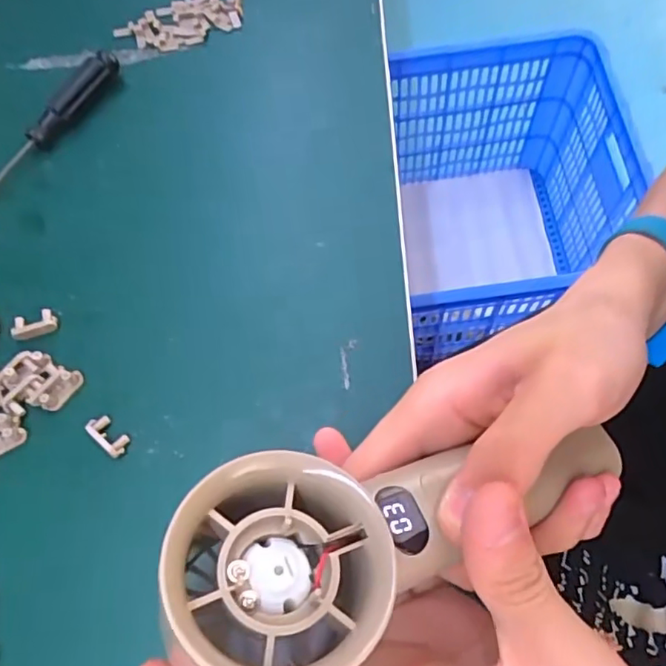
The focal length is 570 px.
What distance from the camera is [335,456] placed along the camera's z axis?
203mm

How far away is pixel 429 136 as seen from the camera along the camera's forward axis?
3.257ft

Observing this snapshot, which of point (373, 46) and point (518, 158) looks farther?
point (518, 158)

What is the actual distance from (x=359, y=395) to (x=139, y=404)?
0.09m

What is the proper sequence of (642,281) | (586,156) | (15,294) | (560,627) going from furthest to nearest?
(586,156), (15,294), (642,281), (560,627)

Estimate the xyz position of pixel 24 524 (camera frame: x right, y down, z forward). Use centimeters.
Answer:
(-12.2, 7.7, 23.1)

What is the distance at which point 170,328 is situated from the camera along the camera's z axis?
0.868 feet

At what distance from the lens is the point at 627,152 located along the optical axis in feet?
2.50

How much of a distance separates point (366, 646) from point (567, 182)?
38.92 inches

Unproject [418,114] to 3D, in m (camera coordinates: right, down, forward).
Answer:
(0.142, -0.355, 0.945)

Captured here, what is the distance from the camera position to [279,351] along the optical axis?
0.844 ft

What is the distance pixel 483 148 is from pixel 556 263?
9.83 inches

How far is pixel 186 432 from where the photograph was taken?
241mm

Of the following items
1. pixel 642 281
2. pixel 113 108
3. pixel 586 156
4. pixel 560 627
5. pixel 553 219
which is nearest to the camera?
pixel 560 627

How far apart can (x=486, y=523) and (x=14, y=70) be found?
1.079 feet

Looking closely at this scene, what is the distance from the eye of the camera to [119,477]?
236 millimetres

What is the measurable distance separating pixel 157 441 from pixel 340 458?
85 mm

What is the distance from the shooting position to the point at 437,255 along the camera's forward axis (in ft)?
3.46

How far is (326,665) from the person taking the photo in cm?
13.3

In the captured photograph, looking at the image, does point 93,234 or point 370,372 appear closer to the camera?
point 370,372

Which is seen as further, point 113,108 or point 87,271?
point 113,108

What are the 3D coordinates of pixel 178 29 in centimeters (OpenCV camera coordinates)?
(-8.3, -16.3, 31.9)

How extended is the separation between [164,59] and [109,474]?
0.22 m
